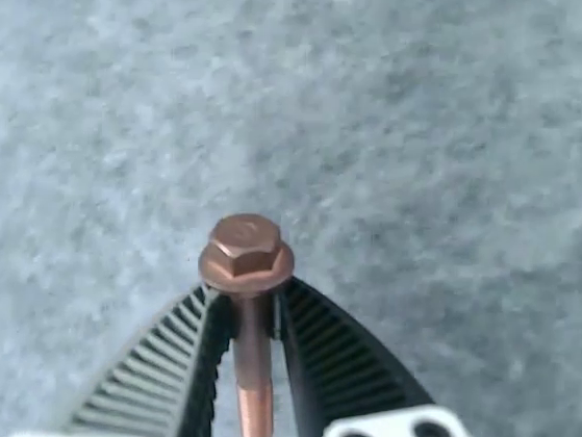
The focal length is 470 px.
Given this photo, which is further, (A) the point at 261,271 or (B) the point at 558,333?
(B) the point at 558,333

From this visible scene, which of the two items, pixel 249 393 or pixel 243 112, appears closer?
pixel 249 393

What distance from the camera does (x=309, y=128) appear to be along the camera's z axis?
148 millimetres

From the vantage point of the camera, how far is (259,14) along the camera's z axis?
0.15 m

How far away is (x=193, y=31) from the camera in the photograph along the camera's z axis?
152 millimetres

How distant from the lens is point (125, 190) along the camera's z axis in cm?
15.4

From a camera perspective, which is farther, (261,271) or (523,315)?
(523,315)

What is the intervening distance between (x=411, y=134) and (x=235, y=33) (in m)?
0.06

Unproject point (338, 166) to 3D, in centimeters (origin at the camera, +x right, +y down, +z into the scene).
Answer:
(1.5, -1.6, 14.7)

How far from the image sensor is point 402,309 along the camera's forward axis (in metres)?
0.14

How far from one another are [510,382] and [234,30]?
5.42 inches

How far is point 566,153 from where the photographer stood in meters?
0.14

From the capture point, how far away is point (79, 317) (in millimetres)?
154

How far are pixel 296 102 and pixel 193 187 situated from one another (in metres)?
0.04

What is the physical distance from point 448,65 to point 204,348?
110mm

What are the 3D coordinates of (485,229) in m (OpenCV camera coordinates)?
(0.059, 0.003, 0.142)

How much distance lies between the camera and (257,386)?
0.12 meters

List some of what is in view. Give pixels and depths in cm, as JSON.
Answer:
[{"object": "copper bolt", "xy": [248, 254], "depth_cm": 9.7}]
